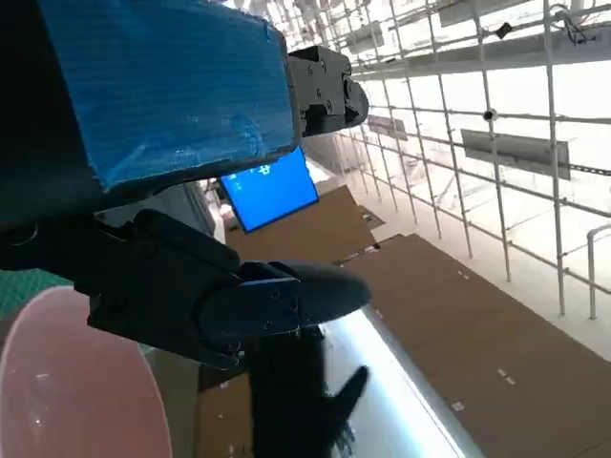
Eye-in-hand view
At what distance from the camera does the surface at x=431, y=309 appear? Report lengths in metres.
2.858 metres

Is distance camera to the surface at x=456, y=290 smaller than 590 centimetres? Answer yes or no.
Yes

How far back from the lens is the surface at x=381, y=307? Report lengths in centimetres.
302.7 centimetres

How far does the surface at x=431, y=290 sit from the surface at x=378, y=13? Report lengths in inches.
125.7 inches

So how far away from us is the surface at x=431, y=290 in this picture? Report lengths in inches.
119.8 inches

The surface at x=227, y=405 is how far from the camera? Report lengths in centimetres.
264.9 centimetres

